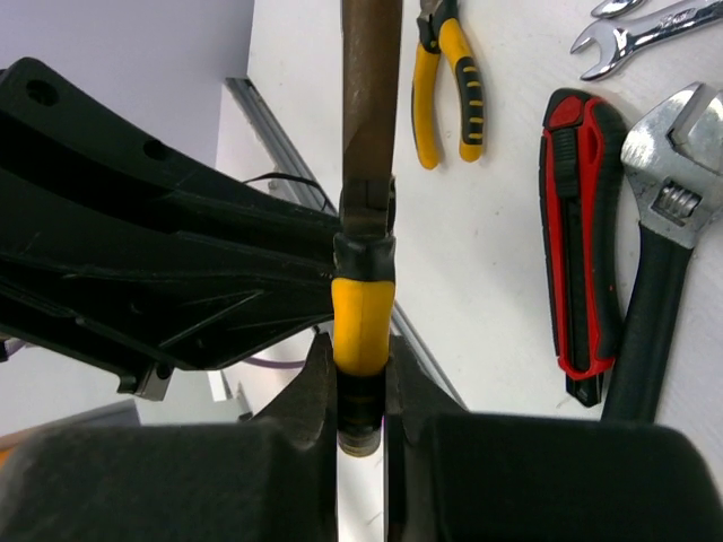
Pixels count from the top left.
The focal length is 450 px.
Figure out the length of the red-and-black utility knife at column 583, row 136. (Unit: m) Probably 0.155 meters.
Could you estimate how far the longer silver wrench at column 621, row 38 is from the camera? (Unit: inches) Looks like 7.6 inches.
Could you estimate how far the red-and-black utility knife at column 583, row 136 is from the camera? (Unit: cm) About 20.2 centimeters.
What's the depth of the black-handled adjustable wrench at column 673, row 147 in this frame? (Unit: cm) 17.8 centimeters, roughly.
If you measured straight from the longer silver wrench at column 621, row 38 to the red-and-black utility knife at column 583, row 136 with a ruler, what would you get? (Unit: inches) 1.7 inches
